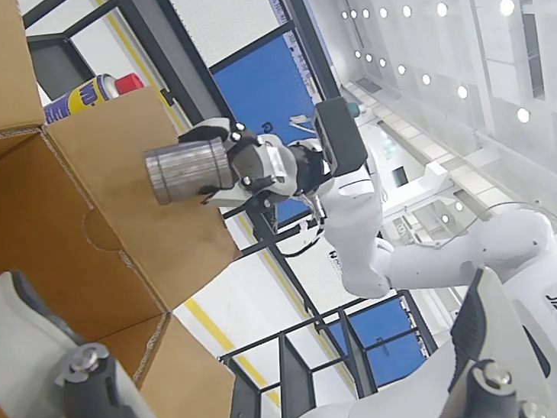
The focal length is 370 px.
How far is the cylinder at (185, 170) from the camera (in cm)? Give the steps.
Physical size: about 7.9 cm
Edges: (150, 179), (227, 161)
Size in the image = sqrt((227 - 150)^2 + (179 - 161)^2) = 79 px
Depth = focal length * physical size / size in the image = 370 * 7.9 / 79 = 37.0 cm
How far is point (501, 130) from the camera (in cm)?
594.6
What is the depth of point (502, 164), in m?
5.931
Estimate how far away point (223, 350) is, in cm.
209.1
